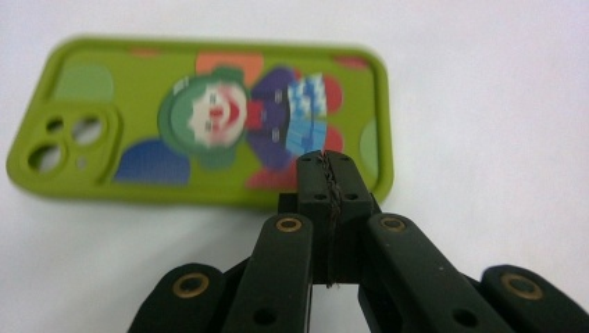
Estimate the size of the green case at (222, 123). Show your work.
Actual size ≈ 14.9 cm
Edge pixels: (26, 116), (389, 130)
Size in the image = √((389 - 26)² + (130 - 116)²) = 363 px
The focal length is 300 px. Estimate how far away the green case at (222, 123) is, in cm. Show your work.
Depth = focal length · actual size / size in the image = 300 · 14.9 / 363 = 12.3 cm
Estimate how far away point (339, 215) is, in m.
0.069
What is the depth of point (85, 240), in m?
0.118
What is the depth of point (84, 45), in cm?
13.7
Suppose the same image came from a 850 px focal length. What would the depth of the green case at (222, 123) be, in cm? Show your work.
Depth = focal length · actual size / size in the image = 850 · 14.9 / 363 = 34.9 cm
